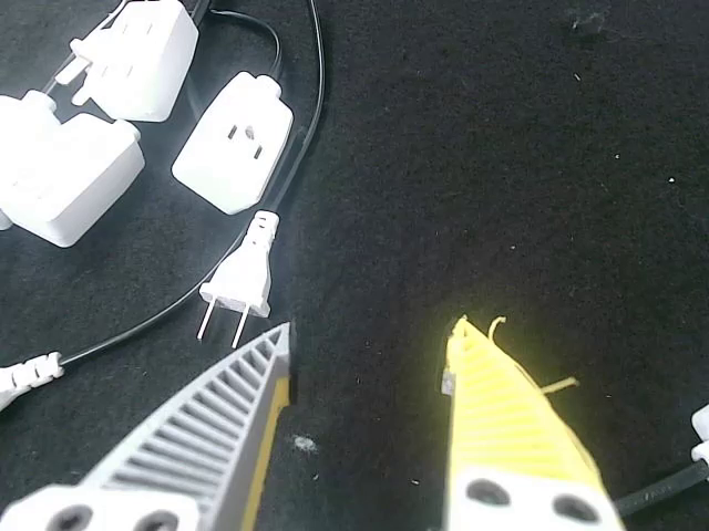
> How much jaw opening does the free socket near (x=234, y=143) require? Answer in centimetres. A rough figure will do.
Best guess: 3 centimetres.
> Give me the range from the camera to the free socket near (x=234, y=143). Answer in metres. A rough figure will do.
The free socket near (x=234, y=143) sits about 0.18 metres away.
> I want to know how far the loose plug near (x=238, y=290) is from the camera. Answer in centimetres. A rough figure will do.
Maybe 17 centimetres.
